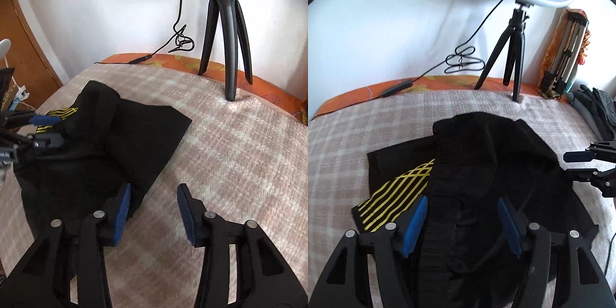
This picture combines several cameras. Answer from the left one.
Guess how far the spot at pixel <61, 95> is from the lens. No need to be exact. 36 centimetres
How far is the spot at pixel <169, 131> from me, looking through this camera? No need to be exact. 17 centimetres
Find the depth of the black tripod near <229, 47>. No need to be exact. 12 centimetres
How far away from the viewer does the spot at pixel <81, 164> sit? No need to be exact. 17 centimetres
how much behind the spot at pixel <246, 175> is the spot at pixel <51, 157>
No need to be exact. 5 centimetres
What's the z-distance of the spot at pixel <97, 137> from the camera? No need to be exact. 17 centimetres
